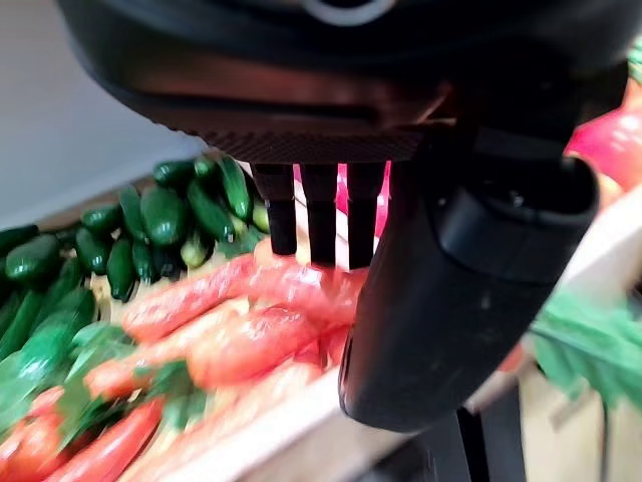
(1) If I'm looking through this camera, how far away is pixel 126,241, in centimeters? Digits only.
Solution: 42.0
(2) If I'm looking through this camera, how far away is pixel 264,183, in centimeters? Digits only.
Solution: 12.2
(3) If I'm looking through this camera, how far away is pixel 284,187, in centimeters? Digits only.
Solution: 12.6
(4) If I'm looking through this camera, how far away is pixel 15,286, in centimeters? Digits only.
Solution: 38.1
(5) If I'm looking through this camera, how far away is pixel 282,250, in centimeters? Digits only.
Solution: 14.3
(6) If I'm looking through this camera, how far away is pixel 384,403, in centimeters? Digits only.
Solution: 8.6
